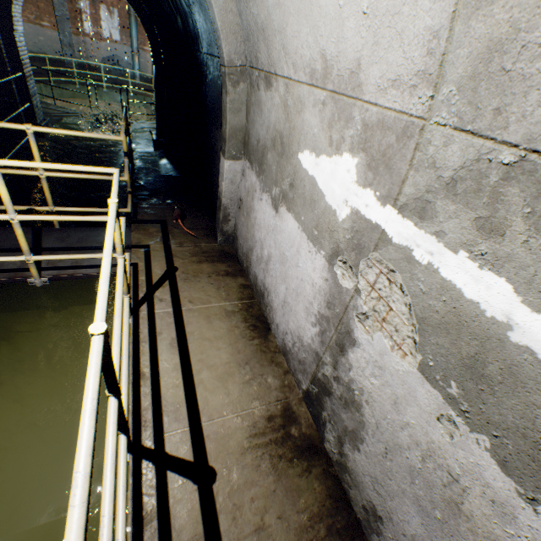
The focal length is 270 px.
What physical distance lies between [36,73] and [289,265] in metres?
21.7

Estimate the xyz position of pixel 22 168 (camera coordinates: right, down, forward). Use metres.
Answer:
(-4.52, -1.86, 4.93)

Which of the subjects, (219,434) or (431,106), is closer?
(431,106)

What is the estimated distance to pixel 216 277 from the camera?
138 inches

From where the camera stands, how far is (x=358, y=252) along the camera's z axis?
1622mm

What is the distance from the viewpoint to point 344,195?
1686mm

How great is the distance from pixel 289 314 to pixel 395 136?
172 centimetres

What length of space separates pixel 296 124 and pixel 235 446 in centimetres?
250

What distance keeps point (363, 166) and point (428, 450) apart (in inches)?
57.9

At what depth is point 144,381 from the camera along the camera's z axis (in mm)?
2268

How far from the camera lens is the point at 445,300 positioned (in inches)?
45.4

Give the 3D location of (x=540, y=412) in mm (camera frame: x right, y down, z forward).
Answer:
(891, 470, 892)

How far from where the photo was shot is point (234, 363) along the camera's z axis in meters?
2.58

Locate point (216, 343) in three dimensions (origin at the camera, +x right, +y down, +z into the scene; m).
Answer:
(-0.54, 0.73, 2.71)

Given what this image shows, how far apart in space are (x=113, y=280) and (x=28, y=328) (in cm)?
125

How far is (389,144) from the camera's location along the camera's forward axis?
130cm

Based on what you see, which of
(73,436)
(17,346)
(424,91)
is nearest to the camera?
(424,91)

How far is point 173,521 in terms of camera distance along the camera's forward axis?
5.39 ft

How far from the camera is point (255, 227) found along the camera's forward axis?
10.6ft

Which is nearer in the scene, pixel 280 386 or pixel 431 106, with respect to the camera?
pixel 431 106

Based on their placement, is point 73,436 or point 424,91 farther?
point 73,436

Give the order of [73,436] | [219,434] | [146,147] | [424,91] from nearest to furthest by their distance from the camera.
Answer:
[424,91]
[219,434]
[73,436]
[146,147]

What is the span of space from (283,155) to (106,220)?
1.90 meters
